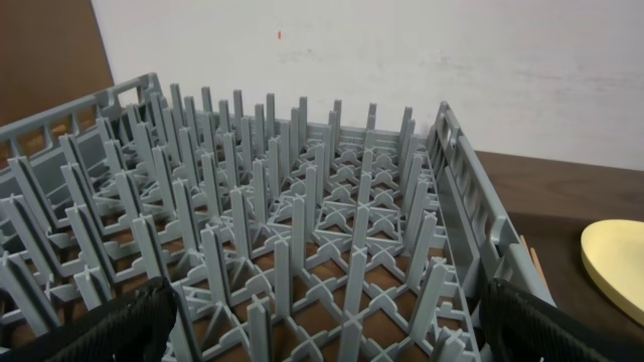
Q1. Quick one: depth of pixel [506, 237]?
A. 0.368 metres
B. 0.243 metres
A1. B

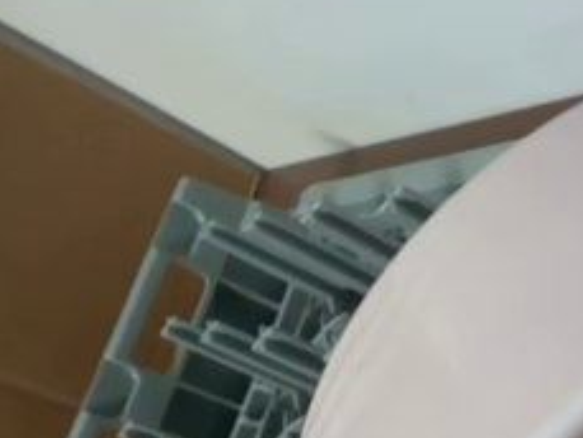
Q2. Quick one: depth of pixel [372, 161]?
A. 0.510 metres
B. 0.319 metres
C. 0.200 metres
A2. A

